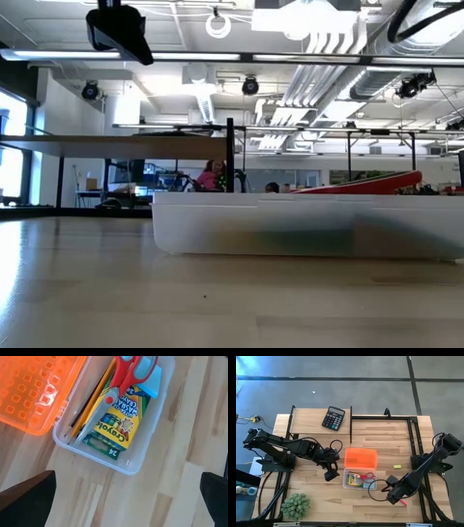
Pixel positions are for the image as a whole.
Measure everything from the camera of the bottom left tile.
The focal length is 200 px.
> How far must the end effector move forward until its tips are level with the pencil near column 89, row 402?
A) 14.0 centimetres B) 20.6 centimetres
B) 20.6 centimetres
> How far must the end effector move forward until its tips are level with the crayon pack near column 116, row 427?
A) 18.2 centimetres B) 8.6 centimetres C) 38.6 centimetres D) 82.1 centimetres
A) 18.2 centimetres
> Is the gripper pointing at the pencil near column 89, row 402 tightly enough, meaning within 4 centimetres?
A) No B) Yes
A) No
